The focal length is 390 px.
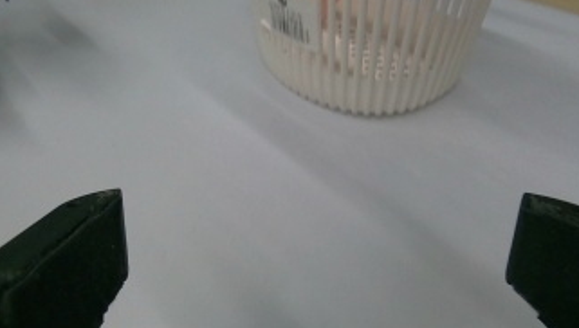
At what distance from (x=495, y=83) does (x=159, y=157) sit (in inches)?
8.81

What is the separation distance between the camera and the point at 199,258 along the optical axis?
193mm

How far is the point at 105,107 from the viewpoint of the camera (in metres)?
0.275

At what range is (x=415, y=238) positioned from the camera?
193 millimetres

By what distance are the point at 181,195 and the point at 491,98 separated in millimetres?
203

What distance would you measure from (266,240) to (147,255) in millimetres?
61

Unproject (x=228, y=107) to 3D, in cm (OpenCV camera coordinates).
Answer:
(-4.2, -3.8, 26.6)

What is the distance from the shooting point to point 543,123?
0.239m

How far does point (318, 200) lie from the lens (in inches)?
8.32

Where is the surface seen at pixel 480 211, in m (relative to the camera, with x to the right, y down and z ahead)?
(0.097, 0.024, 0.201)

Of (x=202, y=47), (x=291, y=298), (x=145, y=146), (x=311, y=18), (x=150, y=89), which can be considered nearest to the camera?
(x=291, y=298)

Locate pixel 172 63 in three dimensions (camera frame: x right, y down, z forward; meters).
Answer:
(-0.091, -0.078, 0.304)

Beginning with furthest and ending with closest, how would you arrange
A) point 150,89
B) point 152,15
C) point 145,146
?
1. point 152,15
2. point 150,89
3. point 145,146

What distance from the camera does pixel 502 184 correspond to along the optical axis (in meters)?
0.211

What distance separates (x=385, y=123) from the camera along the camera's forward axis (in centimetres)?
24.7

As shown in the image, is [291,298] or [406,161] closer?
[291,298]

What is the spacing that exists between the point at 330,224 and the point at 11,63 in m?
0.303

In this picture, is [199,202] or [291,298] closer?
[291,298]

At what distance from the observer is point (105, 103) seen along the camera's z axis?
27.8 centimetres

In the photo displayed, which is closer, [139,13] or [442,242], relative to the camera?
[442,242]

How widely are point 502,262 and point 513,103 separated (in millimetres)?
116

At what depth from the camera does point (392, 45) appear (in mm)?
209

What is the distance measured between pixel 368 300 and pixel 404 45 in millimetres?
129
